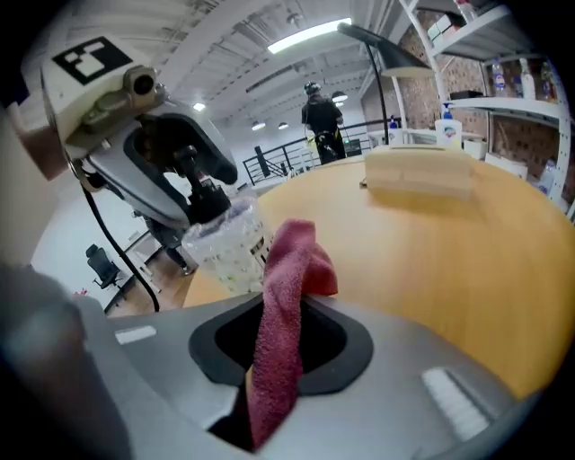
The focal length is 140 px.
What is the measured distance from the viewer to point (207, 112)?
3132 millimetres

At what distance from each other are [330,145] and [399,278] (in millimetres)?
1838

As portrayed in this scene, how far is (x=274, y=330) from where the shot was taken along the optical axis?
0.244ft

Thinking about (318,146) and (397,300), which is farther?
(318,146)

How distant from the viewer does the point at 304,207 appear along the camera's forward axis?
1.102ft

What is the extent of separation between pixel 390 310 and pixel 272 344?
0.380ft

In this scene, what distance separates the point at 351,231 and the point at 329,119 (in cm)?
180.7

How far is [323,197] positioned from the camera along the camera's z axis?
13.68 inches

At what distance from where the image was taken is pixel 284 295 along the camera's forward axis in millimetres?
84

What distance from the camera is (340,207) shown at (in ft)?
0.917

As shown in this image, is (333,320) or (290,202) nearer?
(333,320)

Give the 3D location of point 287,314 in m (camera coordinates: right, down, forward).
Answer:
(0.001, 0.055, 0.077)

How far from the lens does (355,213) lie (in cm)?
24.6

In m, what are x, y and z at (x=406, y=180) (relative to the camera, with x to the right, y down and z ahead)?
(0.253, -0.100, 0.226)

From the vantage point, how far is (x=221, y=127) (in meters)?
4.115

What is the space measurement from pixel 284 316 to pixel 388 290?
12.0 centimetres

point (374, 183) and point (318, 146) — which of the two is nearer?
point (374, 183)
